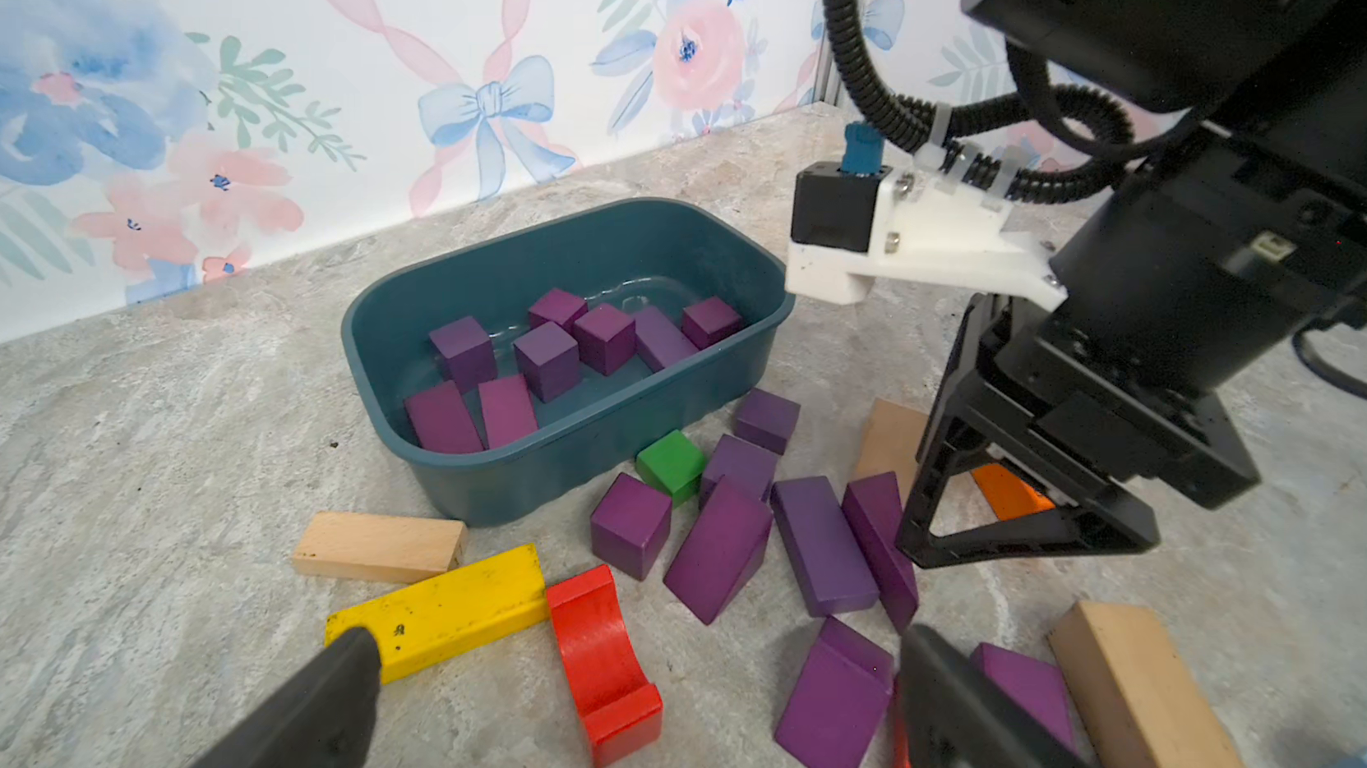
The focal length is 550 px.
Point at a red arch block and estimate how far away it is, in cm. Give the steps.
Location: (608, 666)
Edge pixels: (566, 678), (635, 657)
Span in the image = sqrt((635 - 566)^2 + (678 - 657)^2) = 72 px
True span: about 2.8 cm
Distance from the camera = focal length * true span / span in the image = 550 * 2.8 / 72 = 21.4 cm
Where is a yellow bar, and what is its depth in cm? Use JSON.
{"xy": [444, 613], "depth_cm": 23.3}
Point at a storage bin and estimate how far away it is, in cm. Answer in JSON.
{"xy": [548, 461], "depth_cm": 25.6}
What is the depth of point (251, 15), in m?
0.41
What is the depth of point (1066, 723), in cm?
20.5
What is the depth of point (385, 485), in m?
0.30
